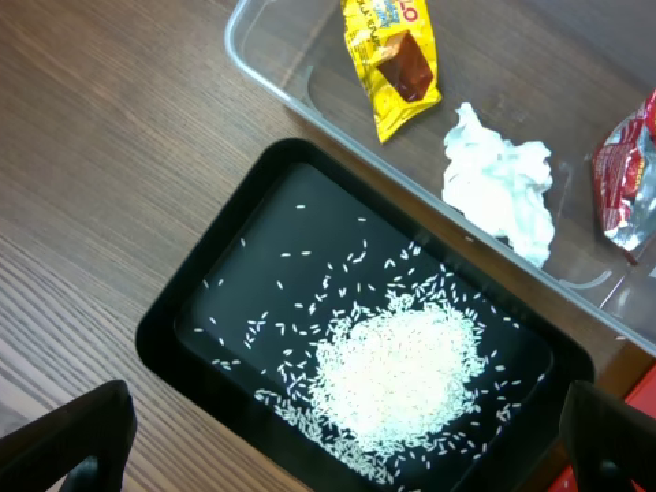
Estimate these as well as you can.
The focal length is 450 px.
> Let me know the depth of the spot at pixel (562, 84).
About 0.317 m
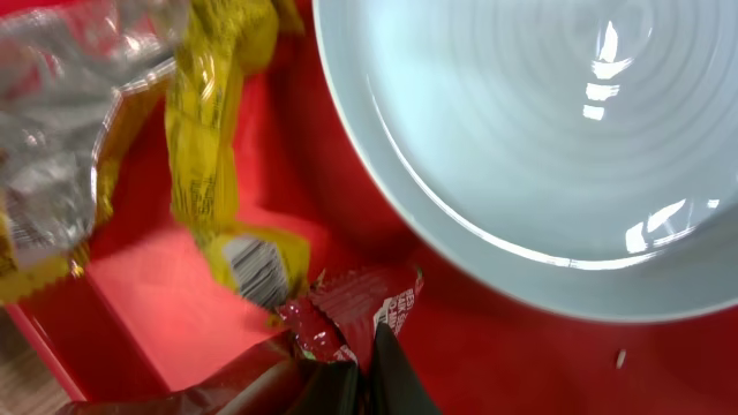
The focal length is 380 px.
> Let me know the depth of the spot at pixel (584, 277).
About 0.117 m
